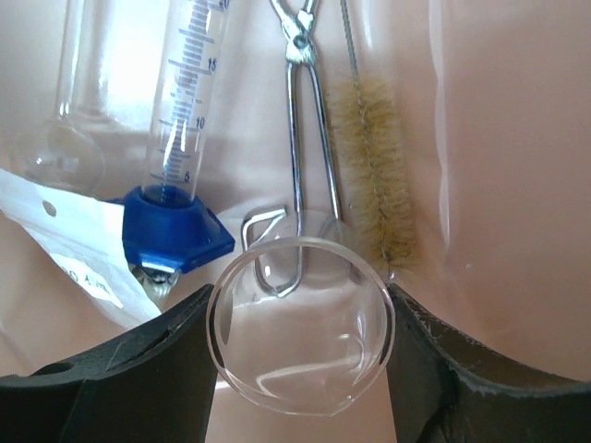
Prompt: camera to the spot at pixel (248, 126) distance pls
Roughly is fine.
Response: 7 inches

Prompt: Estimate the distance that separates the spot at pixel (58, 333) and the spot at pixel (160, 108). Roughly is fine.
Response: 5 inches

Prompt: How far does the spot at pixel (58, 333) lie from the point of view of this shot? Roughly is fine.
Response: 8 inches

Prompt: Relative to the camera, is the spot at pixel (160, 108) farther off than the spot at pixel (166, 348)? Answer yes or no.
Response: yes

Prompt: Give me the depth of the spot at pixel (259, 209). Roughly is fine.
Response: 7 inches

